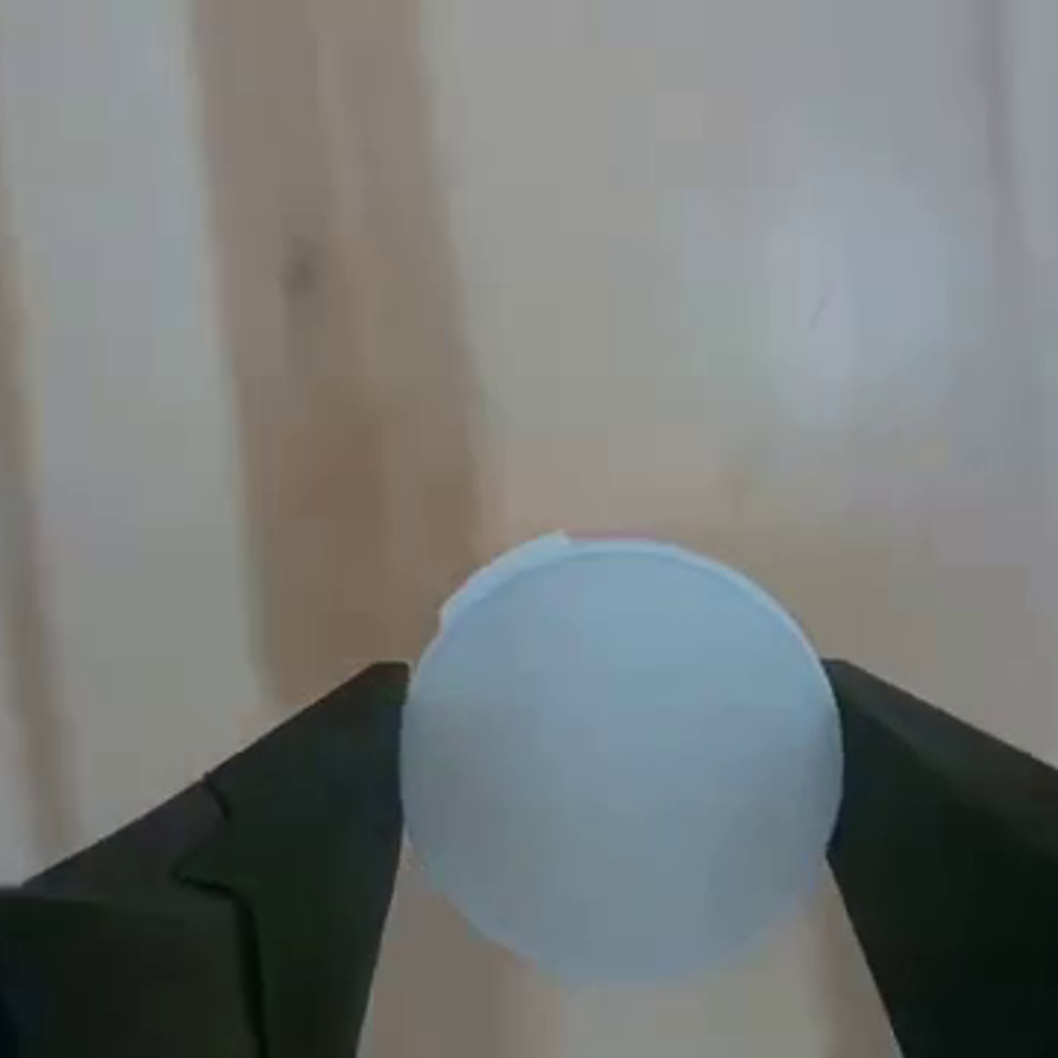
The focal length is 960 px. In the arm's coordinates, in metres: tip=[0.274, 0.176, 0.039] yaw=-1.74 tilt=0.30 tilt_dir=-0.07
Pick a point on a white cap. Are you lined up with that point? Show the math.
White cap: pixel (621, 721)
Where the gripper would land: (606, 694)
Offset right in the picture ≈ 0.001 m
Offset up in the picture ≈ 0.001 m
Picture right, in the arm's axes = (cos(yaw), sin(yaw)) = (cos(-1.74), sin(-1.74)) = (-0.168, -0.986)
Picture up, in the arm's axes = (-sin(yaw), cos(yaw)) = (0.986, -0.168)
Move = offset right × picture right + offset up × picture up = 0.001 × (-0.168, -0.986) + 0.001 × (0.986, -0.168) = (0.001, -0.001) m
New position = tip + move = (0.274, 0.176) + (0.001, -0.001) = (0.275, 0.175) m
Distance to move = √(0.001² + (-0.001)²) = 0.001 m
Lined up (within 0.02 m)? 0.001 < 0.02, so yes
